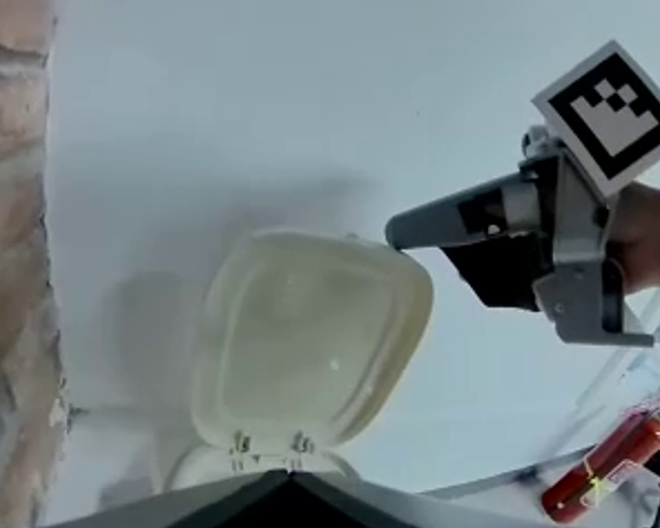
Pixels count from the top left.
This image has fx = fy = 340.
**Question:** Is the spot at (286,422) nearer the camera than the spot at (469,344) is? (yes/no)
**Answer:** yes

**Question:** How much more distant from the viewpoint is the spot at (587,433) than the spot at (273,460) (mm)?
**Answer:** about 612 mm

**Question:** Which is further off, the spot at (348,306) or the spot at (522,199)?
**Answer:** the spot at (348,306)

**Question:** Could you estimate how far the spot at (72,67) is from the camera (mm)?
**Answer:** about 190 mm

